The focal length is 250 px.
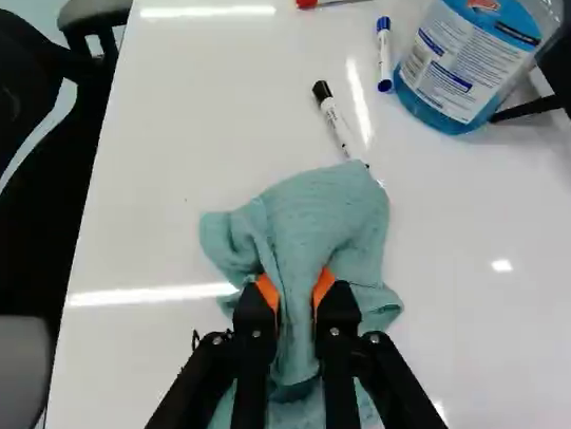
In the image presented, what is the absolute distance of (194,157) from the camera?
26.3 centimetres

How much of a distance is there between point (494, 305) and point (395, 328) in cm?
8.8

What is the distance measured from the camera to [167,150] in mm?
267

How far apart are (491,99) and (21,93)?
70.4cm

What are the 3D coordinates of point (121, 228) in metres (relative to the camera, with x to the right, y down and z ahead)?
(-0.146, 0.013, 0.230)

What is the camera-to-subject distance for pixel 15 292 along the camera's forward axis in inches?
16.12

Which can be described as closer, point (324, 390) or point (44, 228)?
point (324, 390)

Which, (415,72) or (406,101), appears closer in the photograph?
(415,72)

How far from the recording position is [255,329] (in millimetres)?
120

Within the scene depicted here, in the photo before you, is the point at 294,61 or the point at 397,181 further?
the point at 294,61

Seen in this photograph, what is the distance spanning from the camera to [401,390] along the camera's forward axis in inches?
3.65

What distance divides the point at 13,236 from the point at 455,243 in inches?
27.06

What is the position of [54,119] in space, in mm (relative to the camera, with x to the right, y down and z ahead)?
(-1118, -454, 1270)

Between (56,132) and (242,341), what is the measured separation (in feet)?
2.297

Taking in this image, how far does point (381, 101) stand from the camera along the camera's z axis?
0.294 meters

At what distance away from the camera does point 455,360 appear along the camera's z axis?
0.180 m

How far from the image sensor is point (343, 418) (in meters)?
0.084
